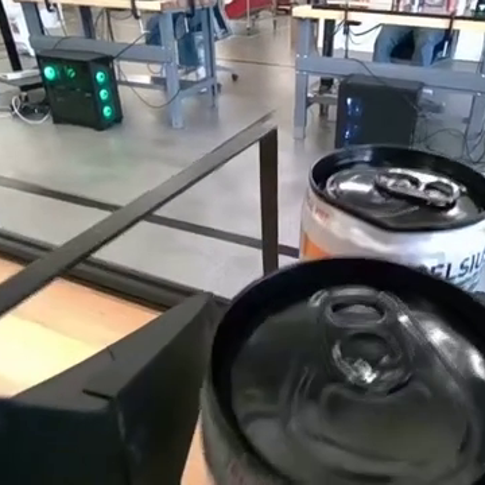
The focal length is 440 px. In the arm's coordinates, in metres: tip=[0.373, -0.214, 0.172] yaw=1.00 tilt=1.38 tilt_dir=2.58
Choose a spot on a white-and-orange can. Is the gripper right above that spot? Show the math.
White-and-orange can: at (400, 221)
Going straight down, the gripper lands at: (345, 318)
Error right in the image ≈ 0.016 m
Error up in the image ≈ 0.018 m
Image right, in the arm's axes = (cos(yaw), sin(yaw)) = (cos(1.00), sin(1.00)) = (0.540, 0.841)
Image up, in the arm's axes = (-sin(yaw), cos(yaw)) = (-0.841, 0.540)
Move = error right · image right + error up · image up = 0.016 · (0.540, 0.841) + 0.018 · (-0.841, 0.540) = (-0.006, 0.023) m
Goal = tip + move = (0.373, -0.214) + (-0.006, 0.023) = (0.367, -0.191) m
Distance to move = √((-0.006)² + 0.023²) = 0.024 m
Lined up (within 0.02 m)? 0.024 ≥ 0.02, so no
